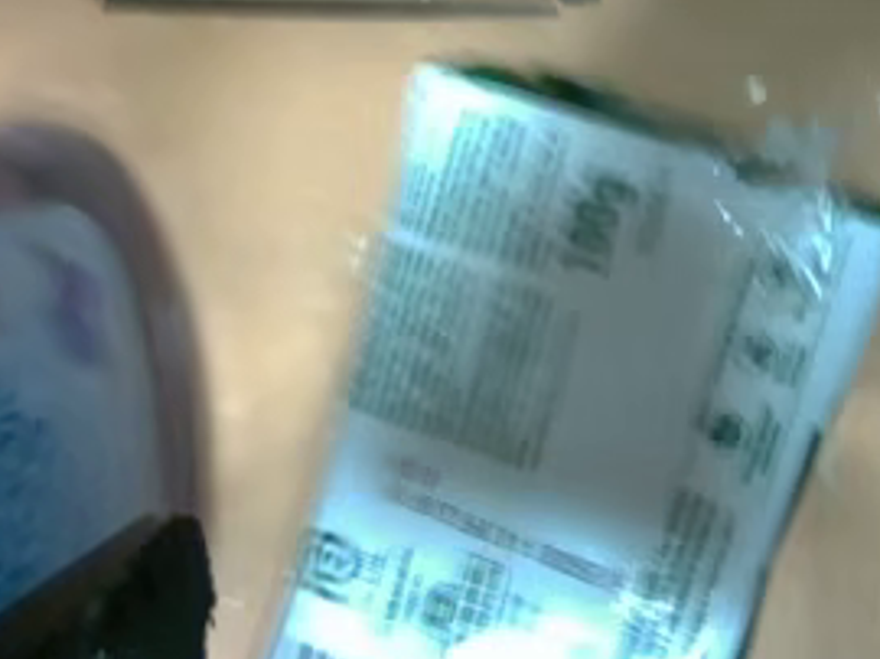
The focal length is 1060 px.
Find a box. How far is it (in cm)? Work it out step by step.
Location: (627, 295)
Endpoints: (350, 407), (785, 524)
Size in the image = sqrt((785 - 350)^2 + (524 - 407)^2) = 450 px
True size: about 4.9 cm
Depth = focal length * true size / size in the image = 1060 * 4.9 / 450 = 11.5 cm
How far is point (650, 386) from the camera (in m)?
0.112
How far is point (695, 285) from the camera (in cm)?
11.1
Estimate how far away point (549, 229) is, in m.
0.113
